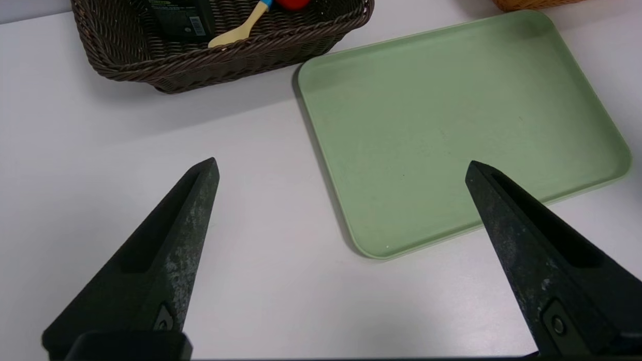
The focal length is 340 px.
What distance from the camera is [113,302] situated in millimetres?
64

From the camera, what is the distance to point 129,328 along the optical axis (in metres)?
0.06

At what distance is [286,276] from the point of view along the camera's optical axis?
366 mm

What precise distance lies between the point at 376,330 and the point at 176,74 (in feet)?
1.10

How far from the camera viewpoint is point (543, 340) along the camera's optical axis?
0.08m

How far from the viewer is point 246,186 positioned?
0.39 m

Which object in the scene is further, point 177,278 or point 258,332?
point 258,332

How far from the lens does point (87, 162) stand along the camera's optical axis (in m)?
0.39

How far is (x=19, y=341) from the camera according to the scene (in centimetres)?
33.1

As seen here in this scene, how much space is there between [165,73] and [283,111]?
0.15 meters

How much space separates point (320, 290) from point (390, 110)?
0.782 ft

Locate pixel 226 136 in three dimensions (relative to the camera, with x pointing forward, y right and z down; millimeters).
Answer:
(410, -116, -54)

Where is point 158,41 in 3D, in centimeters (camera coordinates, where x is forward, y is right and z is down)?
(42.2, -20.8, -17.8)

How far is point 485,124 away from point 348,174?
19.5cm

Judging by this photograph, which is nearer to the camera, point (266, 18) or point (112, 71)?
point (112, 71)

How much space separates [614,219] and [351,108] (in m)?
0.35

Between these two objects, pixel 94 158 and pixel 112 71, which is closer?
pixel 112 71

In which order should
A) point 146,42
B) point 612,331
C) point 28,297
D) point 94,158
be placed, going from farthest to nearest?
point 146,42 → point 94,158 → point 28,297 → point 612,331

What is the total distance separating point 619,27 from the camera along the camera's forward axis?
1.638 ft

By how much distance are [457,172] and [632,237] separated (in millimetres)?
222

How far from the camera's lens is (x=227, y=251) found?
14.55 inches

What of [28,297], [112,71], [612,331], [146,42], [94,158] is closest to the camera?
[612,331]

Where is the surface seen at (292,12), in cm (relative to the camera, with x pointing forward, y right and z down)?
(45.7, -3.9, -23.2)
